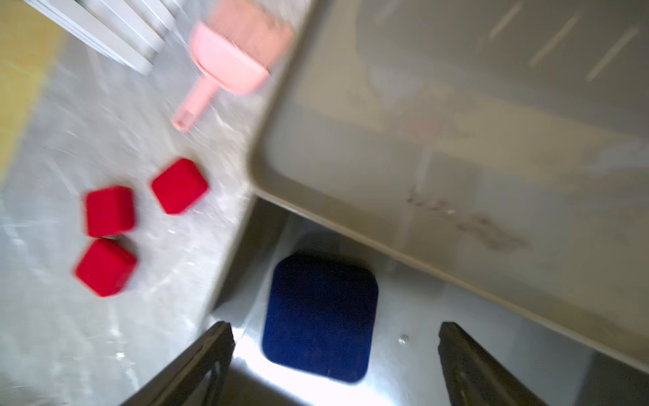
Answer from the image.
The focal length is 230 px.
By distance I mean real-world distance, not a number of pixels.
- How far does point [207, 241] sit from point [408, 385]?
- 281 mm
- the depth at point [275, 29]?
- 317 mm
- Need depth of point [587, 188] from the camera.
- 81 mm
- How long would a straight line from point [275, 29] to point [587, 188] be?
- 364 mm
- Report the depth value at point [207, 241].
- 310 mm
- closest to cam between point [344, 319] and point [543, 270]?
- point [543, 270]
